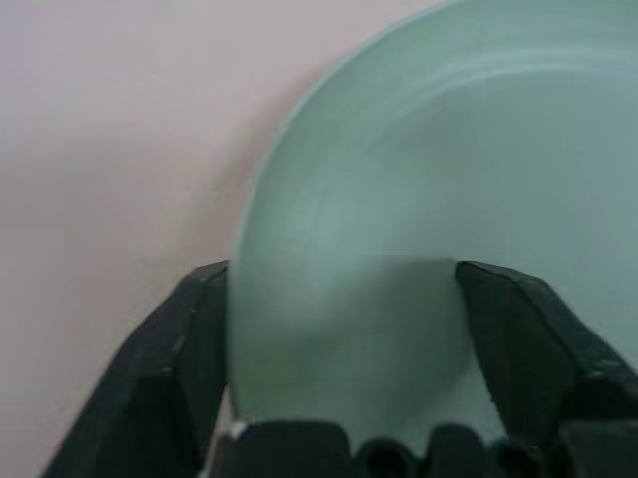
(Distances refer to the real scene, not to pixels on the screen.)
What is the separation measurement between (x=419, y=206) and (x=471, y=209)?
0.014 meters

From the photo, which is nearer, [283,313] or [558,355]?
[558,355]

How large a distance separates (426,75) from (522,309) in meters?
0.072

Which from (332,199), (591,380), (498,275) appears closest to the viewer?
(591,380)

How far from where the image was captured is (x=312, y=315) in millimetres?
100

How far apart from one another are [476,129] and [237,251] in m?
0.075

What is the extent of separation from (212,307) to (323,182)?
0.047m

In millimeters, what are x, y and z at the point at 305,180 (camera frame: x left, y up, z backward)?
(4, 17, -107)

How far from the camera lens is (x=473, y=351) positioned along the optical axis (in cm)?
9.9

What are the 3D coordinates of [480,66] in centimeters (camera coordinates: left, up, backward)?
(-4.7, 5.1, -11.2)

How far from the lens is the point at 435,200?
0.352 feet

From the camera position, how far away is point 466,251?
0.343 ft

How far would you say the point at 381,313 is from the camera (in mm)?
102

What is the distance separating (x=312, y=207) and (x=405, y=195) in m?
0.026

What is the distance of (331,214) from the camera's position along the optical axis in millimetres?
106

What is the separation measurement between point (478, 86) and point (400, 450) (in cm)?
9.9

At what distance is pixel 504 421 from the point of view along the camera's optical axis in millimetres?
79

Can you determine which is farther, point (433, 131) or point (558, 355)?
point (433, 131)

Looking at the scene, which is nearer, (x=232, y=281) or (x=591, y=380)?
(x=591, y=380)

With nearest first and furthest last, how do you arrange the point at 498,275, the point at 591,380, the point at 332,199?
the point at 591,380 < the point at 498,275 < the point at 332,199

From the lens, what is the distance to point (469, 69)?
0.367 feet

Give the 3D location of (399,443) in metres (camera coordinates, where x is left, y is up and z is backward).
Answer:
(-0.013, -0.033, -0.064)

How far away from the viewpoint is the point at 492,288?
0.086 m
